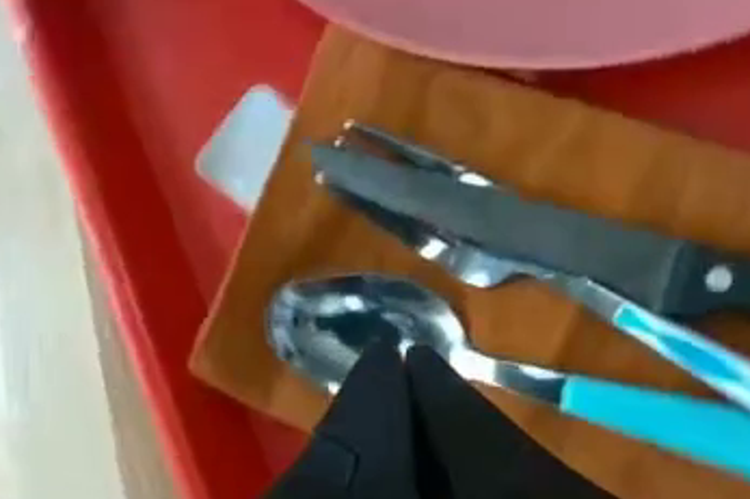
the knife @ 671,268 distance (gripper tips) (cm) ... 9
